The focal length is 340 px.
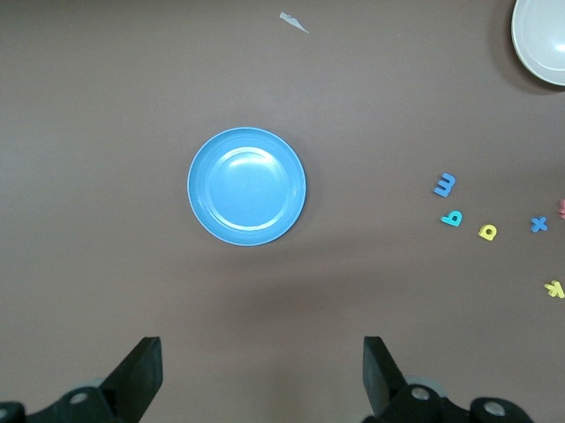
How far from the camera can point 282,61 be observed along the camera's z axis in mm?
560

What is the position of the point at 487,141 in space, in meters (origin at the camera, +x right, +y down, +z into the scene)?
(0.340, -0.124, 0.569)

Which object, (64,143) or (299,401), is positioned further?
(299,401)

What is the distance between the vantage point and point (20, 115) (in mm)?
584

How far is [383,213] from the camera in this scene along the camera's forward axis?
59.0 centimetres

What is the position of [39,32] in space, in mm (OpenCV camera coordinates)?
(-408, -305, 564)

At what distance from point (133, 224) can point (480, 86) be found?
634 millimetres

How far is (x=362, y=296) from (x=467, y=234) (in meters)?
0.21

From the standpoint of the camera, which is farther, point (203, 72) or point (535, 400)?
point (535, 400)

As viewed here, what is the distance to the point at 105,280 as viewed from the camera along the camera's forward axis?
2.038ft

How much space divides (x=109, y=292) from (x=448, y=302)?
24.15 inches

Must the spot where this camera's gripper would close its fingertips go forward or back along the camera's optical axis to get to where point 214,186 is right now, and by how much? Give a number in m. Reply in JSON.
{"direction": "forward", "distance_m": 0.422}

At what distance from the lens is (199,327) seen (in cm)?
62.7

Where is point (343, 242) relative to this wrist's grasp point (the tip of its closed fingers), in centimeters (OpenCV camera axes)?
(11.3, -1.4, 43.5)

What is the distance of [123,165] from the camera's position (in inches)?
23.28

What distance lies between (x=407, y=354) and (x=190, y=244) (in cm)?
44.3

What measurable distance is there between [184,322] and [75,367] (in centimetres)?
23.4

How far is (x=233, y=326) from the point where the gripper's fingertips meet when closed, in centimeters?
48.9

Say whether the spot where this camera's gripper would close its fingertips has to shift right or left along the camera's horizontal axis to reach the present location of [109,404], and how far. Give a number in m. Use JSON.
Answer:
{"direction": "left", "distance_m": 0.045}

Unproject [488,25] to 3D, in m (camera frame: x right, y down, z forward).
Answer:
(0.326, -0.305, 0.543)

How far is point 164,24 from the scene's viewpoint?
21.93 inches

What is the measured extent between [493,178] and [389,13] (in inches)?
12.69

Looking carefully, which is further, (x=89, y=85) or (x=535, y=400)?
(x=535, y=400)

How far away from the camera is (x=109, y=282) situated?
621 mm

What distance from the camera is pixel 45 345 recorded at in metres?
0.64
